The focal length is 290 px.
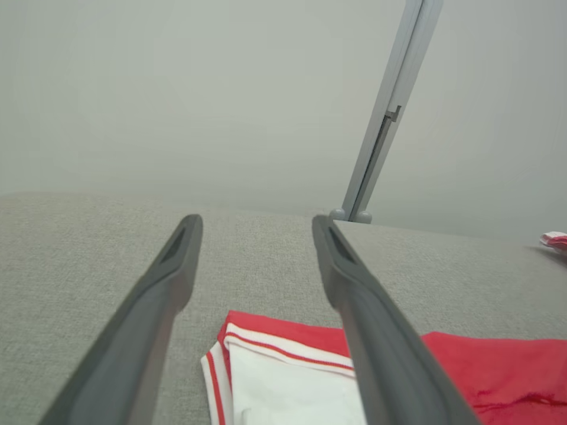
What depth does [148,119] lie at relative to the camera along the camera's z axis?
2.010 feet

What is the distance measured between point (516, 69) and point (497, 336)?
23.79 inches

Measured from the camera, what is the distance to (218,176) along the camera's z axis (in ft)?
2.262

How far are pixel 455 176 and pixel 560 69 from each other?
297mm

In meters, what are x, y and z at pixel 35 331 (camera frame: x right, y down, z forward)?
(-0.184, 0.089, 0.201)

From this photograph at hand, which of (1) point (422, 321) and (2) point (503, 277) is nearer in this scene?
(1) point (422, 321)

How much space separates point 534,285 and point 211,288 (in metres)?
0.388

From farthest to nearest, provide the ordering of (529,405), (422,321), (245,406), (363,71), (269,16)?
(363,71), (269,16), (422,321), (529,405), (245,406)

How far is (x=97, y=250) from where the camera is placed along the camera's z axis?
288 millimetres

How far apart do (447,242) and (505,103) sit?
0.429 meters

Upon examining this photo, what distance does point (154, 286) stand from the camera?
0.072m

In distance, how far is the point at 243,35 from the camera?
542 mm

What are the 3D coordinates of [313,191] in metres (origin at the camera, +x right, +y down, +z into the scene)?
(0.075, -0.053, 0.725)

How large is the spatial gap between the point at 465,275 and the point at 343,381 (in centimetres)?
24.2

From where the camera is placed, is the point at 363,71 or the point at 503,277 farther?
the point at 363,71

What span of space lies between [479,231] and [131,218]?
86.1 centimetres

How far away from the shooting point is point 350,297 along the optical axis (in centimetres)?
7.6

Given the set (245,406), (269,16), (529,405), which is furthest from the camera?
(269,16)

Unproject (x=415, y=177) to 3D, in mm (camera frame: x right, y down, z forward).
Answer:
(323, -87, 723)

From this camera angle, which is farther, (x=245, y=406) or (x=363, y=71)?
(x=363, y=71)

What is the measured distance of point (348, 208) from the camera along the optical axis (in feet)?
2.495

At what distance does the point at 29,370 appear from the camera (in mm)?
177

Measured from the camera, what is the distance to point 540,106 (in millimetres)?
644
